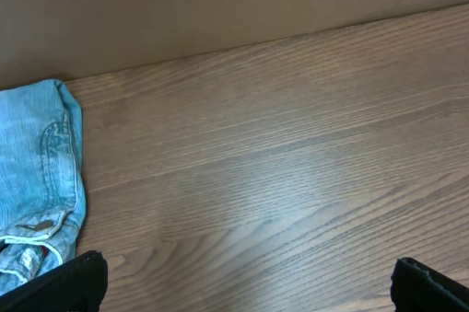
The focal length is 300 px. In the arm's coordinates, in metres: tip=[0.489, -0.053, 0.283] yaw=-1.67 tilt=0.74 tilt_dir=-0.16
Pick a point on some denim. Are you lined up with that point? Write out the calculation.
Denim: pixel (20, 192)
Spot straight below the gripper: (238, 253)
Error right in the image: about -0.250 m
Error up in the image: about 0.065 m
Image right, in the arm's axes = (cos(yaw), sin(yaw)) = (cos(-1.67), sin(-1.67)) = (-0.099, -0.995)
Image up, in the arm's axes = (-sin(yaw), cos(yaw)) = (0.995, -0.099)
Move = error right * image right + error up * image up = -0.250 * (-0.099, -0.995) + 0.065 * (0.995, -0.099) = (0.089, 0.242) m
New position = tip + move = (0.489, -0.053) + (0.089, 0.242) = (0.578, 0.189) m
Length of the move = sqrt(0.089^2 + 0.242^2) = 0.258 m
Lined up (within 0.02 m)? 0.258 >= 0.02, so no
